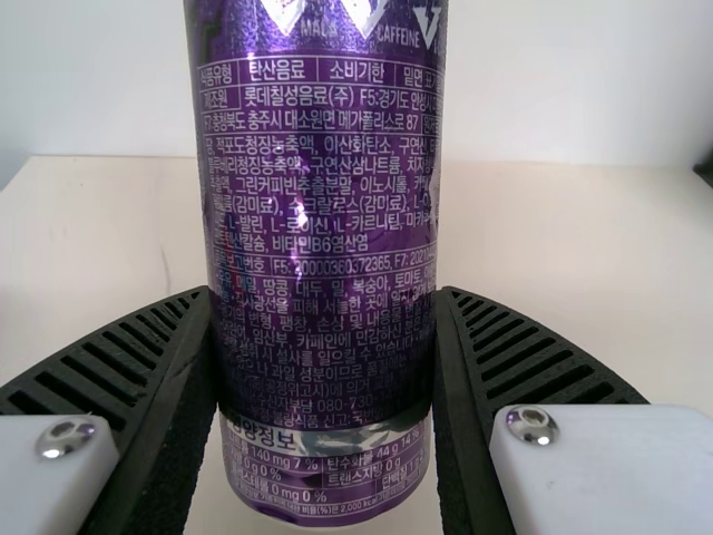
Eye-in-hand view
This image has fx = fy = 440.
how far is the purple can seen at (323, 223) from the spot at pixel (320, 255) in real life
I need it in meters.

0.006 m

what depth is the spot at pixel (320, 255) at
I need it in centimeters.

8.6 cm

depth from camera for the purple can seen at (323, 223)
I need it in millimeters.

85 mm

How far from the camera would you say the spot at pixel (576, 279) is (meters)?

0.238 m

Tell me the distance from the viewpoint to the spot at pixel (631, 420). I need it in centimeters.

6.5 cm

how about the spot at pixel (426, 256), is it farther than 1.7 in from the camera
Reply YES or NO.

YES

